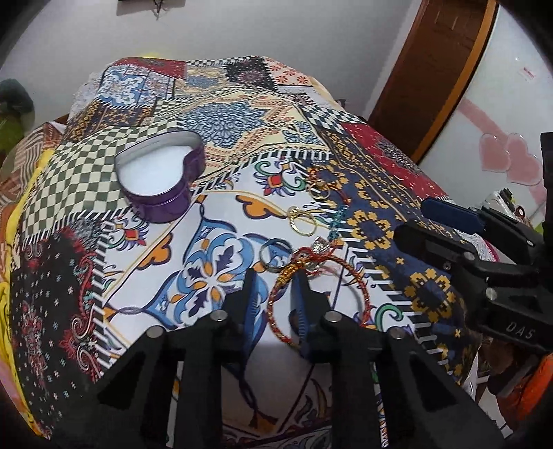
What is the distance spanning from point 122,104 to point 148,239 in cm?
38.0

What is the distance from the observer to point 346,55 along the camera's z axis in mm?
1291

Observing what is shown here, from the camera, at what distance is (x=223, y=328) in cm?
7.2

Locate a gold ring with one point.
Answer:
(301, 223)

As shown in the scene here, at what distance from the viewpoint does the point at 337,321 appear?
0.07 meters

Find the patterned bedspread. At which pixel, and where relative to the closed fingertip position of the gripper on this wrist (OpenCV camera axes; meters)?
(145, 263), offset (-0.101, -0.004, 0.009)

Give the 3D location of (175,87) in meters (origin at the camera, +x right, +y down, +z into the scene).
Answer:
(-0.264, -0.350, 0.423)

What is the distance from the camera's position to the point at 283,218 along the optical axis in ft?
0.51

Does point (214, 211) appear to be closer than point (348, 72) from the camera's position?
Yes

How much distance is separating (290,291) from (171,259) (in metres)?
0.10

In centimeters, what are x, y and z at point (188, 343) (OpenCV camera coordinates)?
(-3.1, 4.3, 6.2)

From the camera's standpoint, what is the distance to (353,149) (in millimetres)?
283

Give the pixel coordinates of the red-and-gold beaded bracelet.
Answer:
[285, 274]

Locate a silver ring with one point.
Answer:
[275,255]

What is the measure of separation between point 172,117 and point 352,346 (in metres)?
0.34

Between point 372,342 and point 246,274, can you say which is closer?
point 372,342

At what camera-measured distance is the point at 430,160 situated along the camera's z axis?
3.213 ft

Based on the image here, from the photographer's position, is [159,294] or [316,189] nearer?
[159,294]

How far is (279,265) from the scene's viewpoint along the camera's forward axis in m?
0.13

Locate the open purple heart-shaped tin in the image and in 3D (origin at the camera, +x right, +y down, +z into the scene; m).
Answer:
(161, 181), at (-0.105, -0.037, 0.169)

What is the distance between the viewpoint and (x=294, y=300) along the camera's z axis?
0.10 metres

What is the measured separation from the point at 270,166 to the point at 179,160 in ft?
0.30
